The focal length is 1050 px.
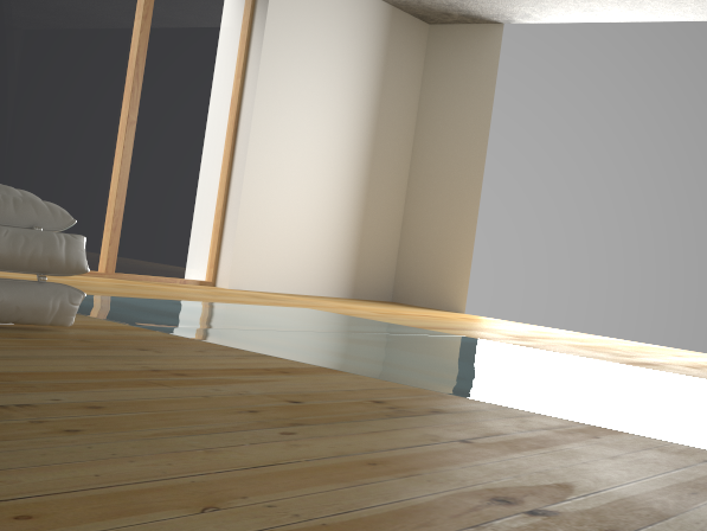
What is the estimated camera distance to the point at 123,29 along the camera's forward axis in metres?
6.58

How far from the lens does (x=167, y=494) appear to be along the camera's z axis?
144cm

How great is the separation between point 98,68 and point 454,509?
5414 mm

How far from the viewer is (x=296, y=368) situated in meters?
3.14

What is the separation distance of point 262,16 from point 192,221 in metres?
1.54

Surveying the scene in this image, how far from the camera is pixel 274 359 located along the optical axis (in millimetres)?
3287

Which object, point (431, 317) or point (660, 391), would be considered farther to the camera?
point (431, 317)

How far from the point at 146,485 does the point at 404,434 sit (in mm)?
824

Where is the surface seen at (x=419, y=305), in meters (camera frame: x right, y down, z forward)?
(0.57, 0.34, 8.98)

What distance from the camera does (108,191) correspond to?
262 inches

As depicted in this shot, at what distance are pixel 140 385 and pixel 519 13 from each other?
6584 mm

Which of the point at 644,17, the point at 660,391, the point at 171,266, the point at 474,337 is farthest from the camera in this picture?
the point at 644,17

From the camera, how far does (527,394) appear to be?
3277 millimetres

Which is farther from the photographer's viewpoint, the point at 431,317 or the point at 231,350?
the point at 431,317

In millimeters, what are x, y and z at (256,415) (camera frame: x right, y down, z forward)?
(-200, 309, 2190)

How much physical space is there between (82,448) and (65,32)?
5.04m

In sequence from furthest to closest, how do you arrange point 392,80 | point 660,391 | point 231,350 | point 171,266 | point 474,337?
point 392,80 → point 171,266 → point 474,337 → point 660,391 → point 231,350

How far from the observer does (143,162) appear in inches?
270

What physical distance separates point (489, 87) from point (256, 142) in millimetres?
2302

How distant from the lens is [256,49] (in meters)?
7.44

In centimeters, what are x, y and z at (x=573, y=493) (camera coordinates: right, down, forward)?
(38, 39, 181)

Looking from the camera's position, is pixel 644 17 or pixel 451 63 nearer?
pixel 644 17

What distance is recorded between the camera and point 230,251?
7.44 meters
